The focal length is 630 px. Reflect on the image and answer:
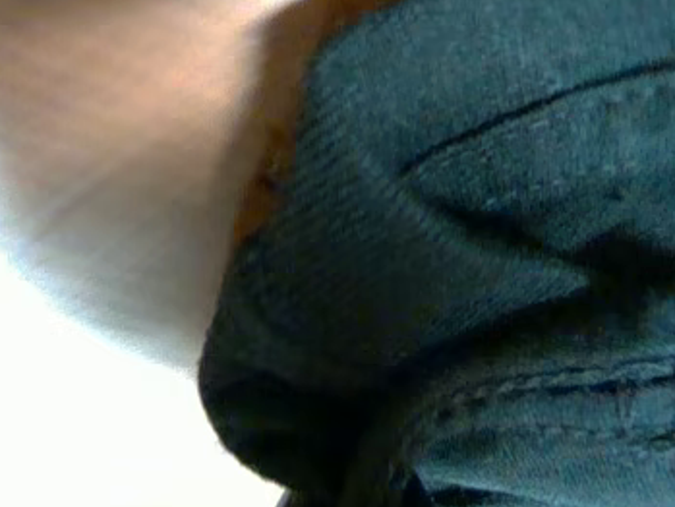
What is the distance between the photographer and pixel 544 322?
0.10m

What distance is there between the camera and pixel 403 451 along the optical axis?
89 millimetres

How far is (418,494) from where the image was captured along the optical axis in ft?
0.25

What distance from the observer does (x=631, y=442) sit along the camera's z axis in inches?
4.27

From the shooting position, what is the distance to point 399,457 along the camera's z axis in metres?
0.09

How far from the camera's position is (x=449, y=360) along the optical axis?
0.10m

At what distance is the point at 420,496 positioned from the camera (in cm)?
7.4

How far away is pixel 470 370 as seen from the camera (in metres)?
0.10

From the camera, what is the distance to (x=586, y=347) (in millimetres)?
97
